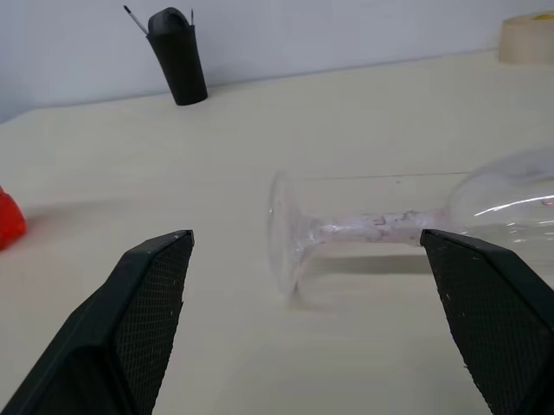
The camera is separated from the point at (124, 289) by 6.5 cm.
In camera coordinates, the point at (96, 296) has a depth of 6.4 cm.
Seen from the camera, the point at (351, 311) lies at a depth of 17.7 cm.
The point at (385, 228) lies at a distance from the point at (96, 296) of about 16.7 cm.
The camera depth at the point at (488, 258) is 7.3 cm.
The point at (307, 282) sits 20.1 cm from the camera.
Between the point at (385, 228) and the point at (472, 345), the one lying at greater depth is the point at (385, 228).
The straight-line distance between the point at (351, 311) and the point at (124, 289) is 13.7 cm.
